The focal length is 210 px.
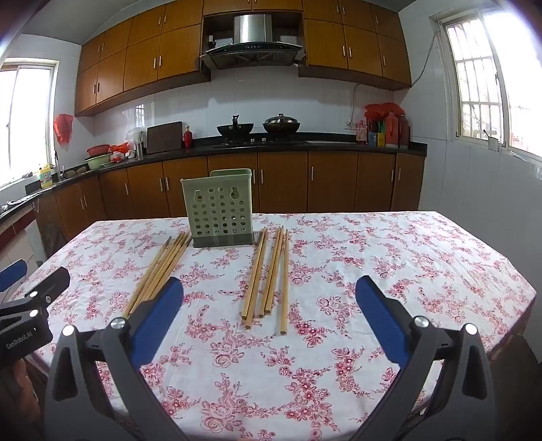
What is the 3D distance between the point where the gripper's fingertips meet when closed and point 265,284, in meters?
0.19

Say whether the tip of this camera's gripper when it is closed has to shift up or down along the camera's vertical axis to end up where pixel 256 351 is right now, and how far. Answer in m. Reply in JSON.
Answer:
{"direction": "down", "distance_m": 0.106}

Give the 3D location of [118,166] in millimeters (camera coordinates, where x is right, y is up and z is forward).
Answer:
(-1318, 476, 1416)

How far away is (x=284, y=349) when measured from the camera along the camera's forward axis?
0.20m

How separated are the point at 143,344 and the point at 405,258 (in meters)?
0.42

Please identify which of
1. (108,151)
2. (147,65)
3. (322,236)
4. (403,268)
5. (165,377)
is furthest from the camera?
(108,151)

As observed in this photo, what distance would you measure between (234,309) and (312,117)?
204.7 cm

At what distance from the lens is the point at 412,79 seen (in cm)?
134.5

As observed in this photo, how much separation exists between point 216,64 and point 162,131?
85.9 centimetres

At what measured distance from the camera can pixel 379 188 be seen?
5.229 feet

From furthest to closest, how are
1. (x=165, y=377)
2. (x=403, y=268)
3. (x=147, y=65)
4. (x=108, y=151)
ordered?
(x=108, y=151) > (x=147, y=65) > (x=403, y=268) > (x=165, y=377)

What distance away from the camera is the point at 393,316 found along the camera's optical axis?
7.0 centimetres

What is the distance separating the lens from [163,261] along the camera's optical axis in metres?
0.35

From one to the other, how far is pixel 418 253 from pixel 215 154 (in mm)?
1424

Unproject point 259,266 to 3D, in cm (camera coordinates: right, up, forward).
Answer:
(-1.7, -7.5, 34.7)

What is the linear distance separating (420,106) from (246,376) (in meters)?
2.28

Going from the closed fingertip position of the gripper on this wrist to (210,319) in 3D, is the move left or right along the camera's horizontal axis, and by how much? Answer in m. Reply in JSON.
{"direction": "left", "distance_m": 0.077}

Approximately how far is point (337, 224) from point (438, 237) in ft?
0.94

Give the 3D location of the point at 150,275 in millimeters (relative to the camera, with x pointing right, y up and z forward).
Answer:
(-211, -95, 316)

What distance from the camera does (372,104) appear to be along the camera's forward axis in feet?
5.82

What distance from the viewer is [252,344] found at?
205 millimetres

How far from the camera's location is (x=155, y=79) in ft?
4.33

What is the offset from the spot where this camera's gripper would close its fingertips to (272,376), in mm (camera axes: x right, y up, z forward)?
(1, -119, 38)

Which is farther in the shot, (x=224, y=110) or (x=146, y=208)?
(x=224, y=110)

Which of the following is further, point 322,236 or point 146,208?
point 146,208

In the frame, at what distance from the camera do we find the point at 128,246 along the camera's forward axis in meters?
0.41

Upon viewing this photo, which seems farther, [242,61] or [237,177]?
[242,61]
